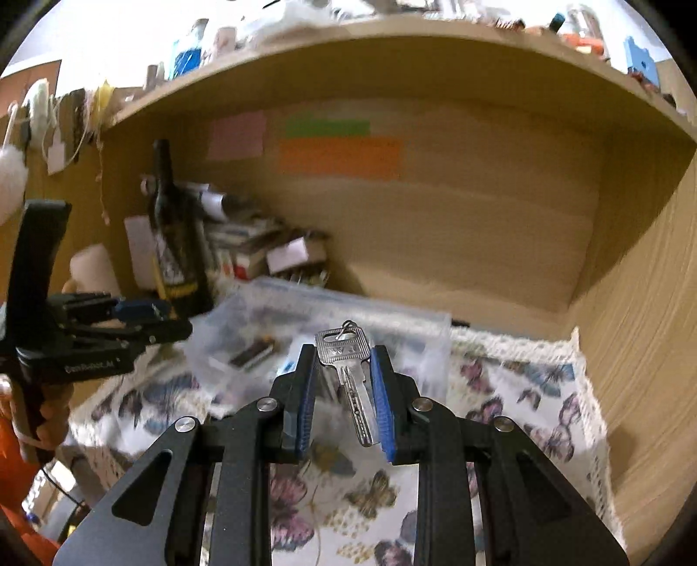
Input: The surface at column 279, row 152 closer than 31 inches to the lens?
Output: yes
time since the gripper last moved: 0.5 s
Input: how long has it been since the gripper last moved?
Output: it's been 0.5 s since the gripper last moved.
Input: How far away does the silver key at column 349, row 375 sit from the point where this was shot in inches?
Output: 5
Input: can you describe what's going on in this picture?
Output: a gripper with black arms and blue pads is holding a small metal object up in front of a wooden nook. behind it there's a clear plastic bin and a dark bottle on a patterned cloth, with lots of clutter on the shelf above. on the left, a hand is holding another black device.
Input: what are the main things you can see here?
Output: key, gripper, clear plastic bin, dark bottle, butterfly-print cloth, paper notes, cluttered shelf
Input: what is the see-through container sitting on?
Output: a cloth with butterflies on it
